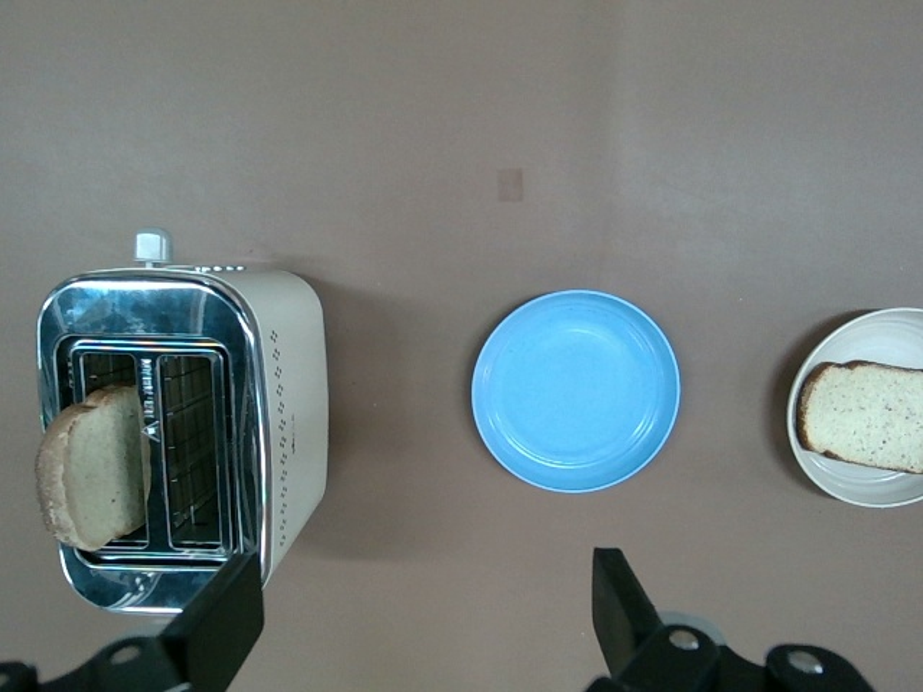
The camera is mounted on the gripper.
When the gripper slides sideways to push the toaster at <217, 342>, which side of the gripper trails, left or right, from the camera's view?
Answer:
right
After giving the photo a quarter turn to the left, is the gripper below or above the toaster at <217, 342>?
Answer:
above
